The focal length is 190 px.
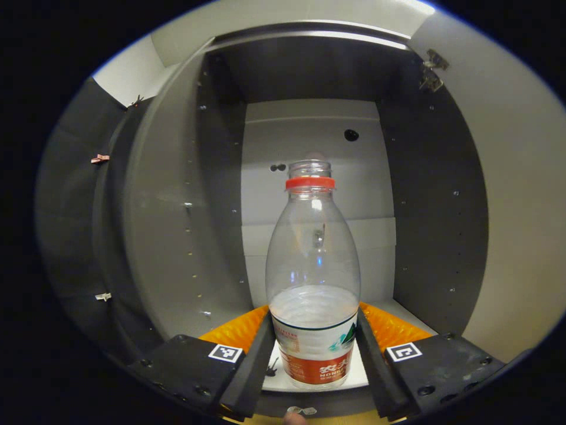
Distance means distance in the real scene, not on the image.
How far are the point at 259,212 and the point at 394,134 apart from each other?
36.7 cm

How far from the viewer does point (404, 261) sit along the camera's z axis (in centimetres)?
32.6

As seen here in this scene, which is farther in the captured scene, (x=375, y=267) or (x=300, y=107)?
(x=300, y=107)

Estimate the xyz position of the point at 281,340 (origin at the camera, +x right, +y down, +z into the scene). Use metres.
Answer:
(-0.005, 0.095, 0.097)

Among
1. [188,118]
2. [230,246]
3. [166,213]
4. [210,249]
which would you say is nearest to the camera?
[166,213]

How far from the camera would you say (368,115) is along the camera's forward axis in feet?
1.34

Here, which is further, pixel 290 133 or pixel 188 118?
pixel 290 133

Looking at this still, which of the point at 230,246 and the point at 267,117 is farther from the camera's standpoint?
the point at 267,117

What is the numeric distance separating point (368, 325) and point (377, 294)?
0.36 meters

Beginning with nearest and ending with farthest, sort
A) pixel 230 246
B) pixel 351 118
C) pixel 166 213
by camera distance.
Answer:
1. pixel 166 213
2. pixel 230 246
3. pixel 351 118

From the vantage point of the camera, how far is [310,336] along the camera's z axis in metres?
0.08

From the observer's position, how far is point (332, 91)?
380mm

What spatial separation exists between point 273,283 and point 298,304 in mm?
21

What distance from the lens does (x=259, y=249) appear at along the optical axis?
39.6cm

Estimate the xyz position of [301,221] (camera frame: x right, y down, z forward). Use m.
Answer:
(0.010, 0.006, 0.101)

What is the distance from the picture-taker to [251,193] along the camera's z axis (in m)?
0.42

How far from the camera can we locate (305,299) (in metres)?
0.09

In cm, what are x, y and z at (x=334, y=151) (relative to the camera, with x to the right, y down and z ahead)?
(11.7, -16.2, 40.9)

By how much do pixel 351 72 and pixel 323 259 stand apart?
428 mm

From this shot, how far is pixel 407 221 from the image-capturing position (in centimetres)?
32.2

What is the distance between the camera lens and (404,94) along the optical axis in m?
0.25

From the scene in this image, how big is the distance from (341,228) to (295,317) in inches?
2.50

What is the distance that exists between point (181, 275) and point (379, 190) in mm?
421
